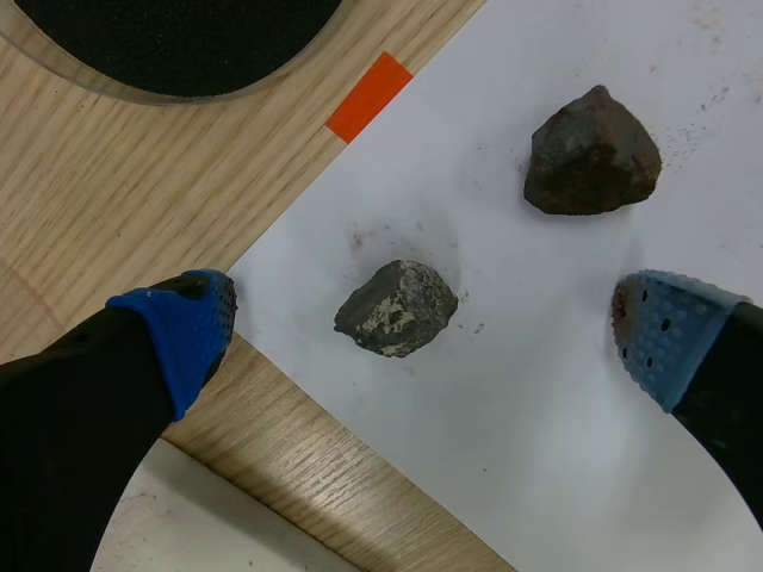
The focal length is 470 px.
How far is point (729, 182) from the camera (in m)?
0.105
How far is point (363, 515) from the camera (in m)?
0.152
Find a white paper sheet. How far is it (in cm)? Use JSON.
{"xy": [518, 420], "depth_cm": 13.3}
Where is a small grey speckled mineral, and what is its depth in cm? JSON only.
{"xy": [403, 306], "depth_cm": 9.8}
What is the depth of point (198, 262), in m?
0.120
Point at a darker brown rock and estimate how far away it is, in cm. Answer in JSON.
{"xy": [594, 163], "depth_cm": 8.5}
